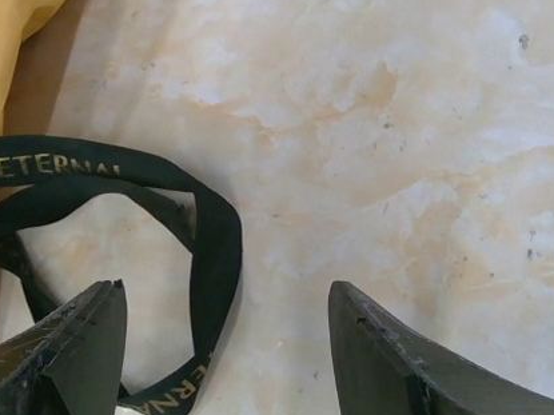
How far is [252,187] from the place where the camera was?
254 millimetres

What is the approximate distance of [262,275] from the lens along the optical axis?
0.24 metres

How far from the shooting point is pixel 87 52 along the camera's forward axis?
0.30 meters

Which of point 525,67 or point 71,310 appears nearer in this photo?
point 71,310

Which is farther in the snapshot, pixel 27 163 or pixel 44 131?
pixel 44 131

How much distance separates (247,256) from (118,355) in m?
0.12

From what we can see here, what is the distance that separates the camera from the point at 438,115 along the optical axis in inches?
9.28

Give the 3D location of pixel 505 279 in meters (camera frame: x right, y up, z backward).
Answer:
(0.083, -0.026, -0.216)

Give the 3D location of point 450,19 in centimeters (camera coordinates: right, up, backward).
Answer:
(7.1, 7.7, -24.2)

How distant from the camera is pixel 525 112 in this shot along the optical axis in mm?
226

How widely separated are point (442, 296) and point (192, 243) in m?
0.10

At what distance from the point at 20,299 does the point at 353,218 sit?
0.17m

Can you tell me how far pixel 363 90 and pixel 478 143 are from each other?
0.05 metres

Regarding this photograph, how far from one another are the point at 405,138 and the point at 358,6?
65 mm

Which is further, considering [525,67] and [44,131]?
[44,131]

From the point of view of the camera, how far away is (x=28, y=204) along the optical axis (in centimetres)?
27.0

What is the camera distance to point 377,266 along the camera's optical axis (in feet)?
0.76

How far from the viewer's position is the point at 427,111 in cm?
23.7

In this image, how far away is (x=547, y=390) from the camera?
8.07 inches

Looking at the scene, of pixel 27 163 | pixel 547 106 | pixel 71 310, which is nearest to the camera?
pixel 71 310

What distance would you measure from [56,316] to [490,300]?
161 millimetres

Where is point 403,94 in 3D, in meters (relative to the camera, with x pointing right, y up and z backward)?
(0.052, 0.047, -0.242)

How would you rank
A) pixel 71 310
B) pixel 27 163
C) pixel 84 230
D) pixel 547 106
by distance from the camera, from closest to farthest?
1. pixel 71 310
2. pixel 547 106
3. pixel 27 163
4. pixel 84 230
